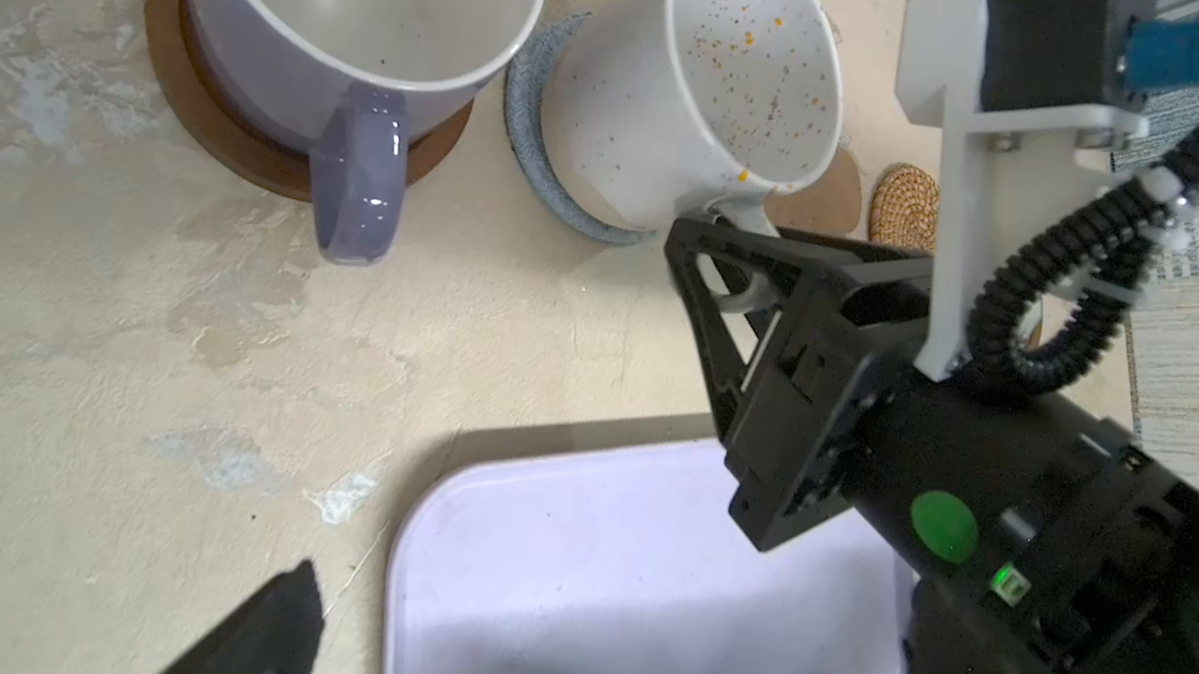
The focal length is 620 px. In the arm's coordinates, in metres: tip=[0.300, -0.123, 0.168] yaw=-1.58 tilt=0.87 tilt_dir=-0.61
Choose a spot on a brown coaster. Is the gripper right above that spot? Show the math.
Brown coaster: pixel (262, 159)
Spot straight below the gripper: (361, 497)
Offset right in the picture ≈ -0.043 m
Offset up in the picture ≈ 0.105 m
Picture right, in the arm's axes = (cos(yaw), sin(yaw)) = (cos(-1.58), sin(-1.58)) = (-0.009, -1.000)
Picture up, in the arm's axes = (-sin(yaw), cos(yaw)) = (1.000, -0.009)
Move = offset right * picture right + offset up * picture up = -0.043 * (-0.009, -1.000) + 0.105 * (1.000, -0.009) = (0.105, 0.042) m
Target = tip + move = (0.300, -0.123) + (0.105, 0.042) = (0.405, -0.081) m
Length of the move = sqrt(0.105^2 + 0.042^2) = 0.113 m
Lined up (within 0.02 m)? 0.113 >= 0.02, so no
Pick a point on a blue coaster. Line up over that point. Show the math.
Blue coaster: pixel (569, 210)
Spot straight below the gripper: (361, 497)
Offset right in the picture ≈ 0.075 m
Offset up in the picture ≈ 0.108 m
Picture right, in the arm's axes = (cos(yaw), sin(yaw)) = (cos(-1.58), sin(-1.58)) = (-0.009, -1.000)
Picture up, in the arm's axes = (-sin(yaw), cos(yaw)) = (1.000, -0.009)
Move = offset right * picture right + offset up * picture up = 0.075 * (-0.009, -1.000) + 0.108 * (1.000, -0.009) = (0.107, -0.076) m
Target = tip + move = (0.300, -0.123) + (0.107, -0.076) = (0.407, -0.199) m
Length of the move = sqrt(0.107^2 + (-0.076)^2) = 0.131 m
Lined up already (within 0.02 m)? 0.131 >= 0.02, so no
